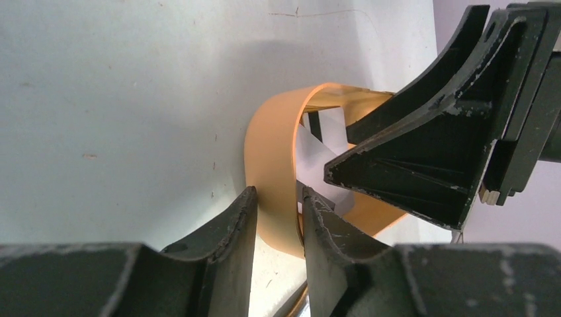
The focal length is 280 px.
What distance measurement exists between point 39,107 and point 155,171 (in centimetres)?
4.6

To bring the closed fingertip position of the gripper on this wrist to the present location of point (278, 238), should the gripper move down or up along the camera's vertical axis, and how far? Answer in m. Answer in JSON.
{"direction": "down", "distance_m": 0.024}

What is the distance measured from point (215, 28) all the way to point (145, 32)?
3.8 cm

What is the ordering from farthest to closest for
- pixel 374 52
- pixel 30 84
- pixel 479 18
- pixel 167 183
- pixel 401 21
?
pixel 401 21, pixel 374 52, pixel 479 18, pixel 167 183, pixel 30 84

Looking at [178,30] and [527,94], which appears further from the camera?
[178,30]

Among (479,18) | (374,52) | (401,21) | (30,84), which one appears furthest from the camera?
(401,21)

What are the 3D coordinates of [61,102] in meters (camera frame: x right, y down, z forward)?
(-0.080, -0.021, 0.102)

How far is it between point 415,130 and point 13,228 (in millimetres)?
168

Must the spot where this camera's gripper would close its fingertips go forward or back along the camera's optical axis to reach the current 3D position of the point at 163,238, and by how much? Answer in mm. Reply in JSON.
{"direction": "back", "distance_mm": 20}

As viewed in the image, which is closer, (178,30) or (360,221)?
(178,30)

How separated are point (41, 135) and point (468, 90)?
166 millimetres

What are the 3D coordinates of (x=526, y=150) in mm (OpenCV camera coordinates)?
(113, -4, 130)

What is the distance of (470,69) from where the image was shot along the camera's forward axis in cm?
12.0

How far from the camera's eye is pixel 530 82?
0.360ft

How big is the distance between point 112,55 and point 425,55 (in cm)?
42.6

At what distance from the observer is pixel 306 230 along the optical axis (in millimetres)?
113

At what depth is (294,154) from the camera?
13.0 centimetres

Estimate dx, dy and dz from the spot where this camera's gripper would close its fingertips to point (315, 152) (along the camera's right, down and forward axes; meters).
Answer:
(0.025, -0.022, 0.049)

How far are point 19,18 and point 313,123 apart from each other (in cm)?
15.1

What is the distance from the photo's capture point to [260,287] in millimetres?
175

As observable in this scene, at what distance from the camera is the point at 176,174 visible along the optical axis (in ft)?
0.440

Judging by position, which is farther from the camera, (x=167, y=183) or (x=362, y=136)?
(x=362, y=136)

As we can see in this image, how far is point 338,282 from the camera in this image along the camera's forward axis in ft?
0.164

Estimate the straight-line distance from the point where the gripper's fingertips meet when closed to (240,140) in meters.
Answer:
0.039

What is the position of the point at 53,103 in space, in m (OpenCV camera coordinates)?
(-0.081, -0.020, 0.100)

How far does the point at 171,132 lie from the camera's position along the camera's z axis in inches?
5.21

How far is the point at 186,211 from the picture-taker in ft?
0.453
